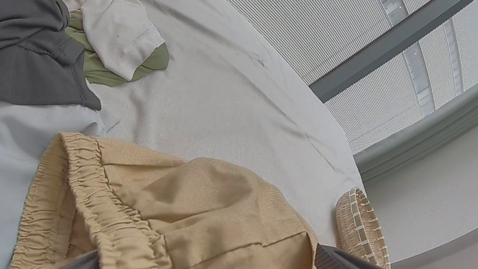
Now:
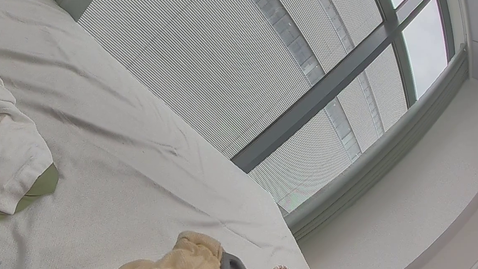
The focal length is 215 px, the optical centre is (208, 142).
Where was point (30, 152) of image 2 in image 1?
[147, 25]
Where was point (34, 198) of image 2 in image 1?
[148, 71]
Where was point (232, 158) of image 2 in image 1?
[309, 86]
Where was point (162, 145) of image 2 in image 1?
[252, 54]
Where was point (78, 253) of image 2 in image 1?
[191, 126]
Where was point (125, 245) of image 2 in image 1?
[231, 129]
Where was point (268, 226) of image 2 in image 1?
[341, 156]
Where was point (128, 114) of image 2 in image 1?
[218, 20]
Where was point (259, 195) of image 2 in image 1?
[333, 125]
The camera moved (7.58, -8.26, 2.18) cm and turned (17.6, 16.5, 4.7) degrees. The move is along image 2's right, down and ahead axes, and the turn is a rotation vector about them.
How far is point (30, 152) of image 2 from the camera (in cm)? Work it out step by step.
Match in image 1: (147, 25)
Lens distortion: too large to triangulate
Depth ≈ 25.9 cm
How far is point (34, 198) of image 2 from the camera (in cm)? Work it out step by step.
Match in image 1: (148, 71)
Lens distortion: too large to triangulate
Depth ≈ 25.0 cm
